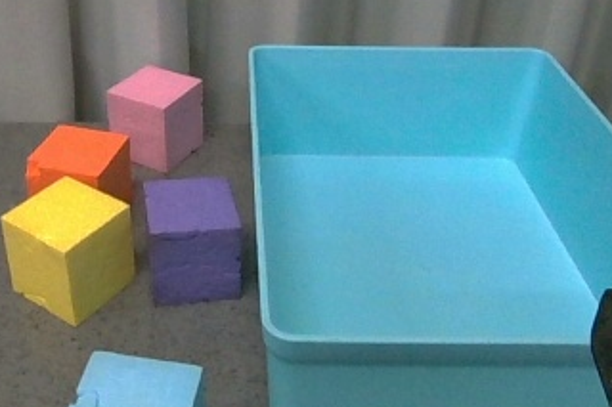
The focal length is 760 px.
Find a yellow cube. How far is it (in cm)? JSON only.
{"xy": [67, 234], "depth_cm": 47.2}
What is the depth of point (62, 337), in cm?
48.2
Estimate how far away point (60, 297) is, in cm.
48.4
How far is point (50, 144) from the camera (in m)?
0.563
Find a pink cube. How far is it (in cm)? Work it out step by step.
Location: (155, 102)
Edge pixels: (154, 67), (154, 169)
Apparent size = 169 − 67 = 102 px
Real size ≈ 9.0 cm
Distance = focal length × real size ÷ apparent size = 760 × 9.0 ÷ 102 = 67.1 cm
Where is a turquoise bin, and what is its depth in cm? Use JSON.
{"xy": [454, 205], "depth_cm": 59.8}
